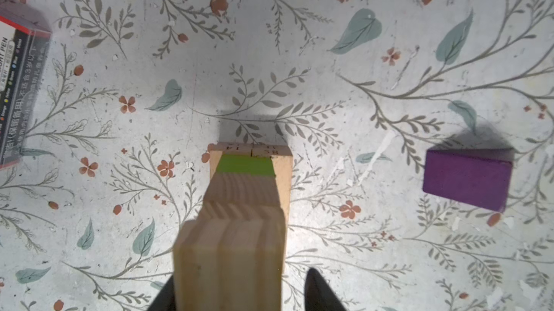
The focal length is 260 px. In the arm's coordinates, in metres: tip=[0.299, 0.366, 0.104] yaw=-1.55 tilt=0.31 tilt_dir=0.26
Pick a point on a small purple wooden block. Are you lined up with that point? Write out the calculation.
Small purple wooden block: at (465, 175)
Spot straight below the gripper: (243, 283)
Error right in the picture ≈ 0.134 m
Error up in the picture ≈ 0.015 m
Picture right, in the arm's axes = (cos(yaw), sin(yaw)) = (cos(-1.55), sin(-1.55)) = (0.021, -1.000)
Picture up, in the arm's axes = (-sin(yaw), cos(yaw)) = (1.000, 0.021)
Move = error right * picture right + error up * picture up = 0.134 * (0.021, -1.000) + 0.015 * (1.000, 0.021) = (0.018, -0.134) m
Target = tip + move = (0.299, 0.366) + (0.018, -0.134) = (0.317, 0.232) m
Distance to move = sqrt(0.018^2 + (-0.134)^2) = 0.135 m
Lined up (within 0.02 m)? 0.135 >= 0.02, so no
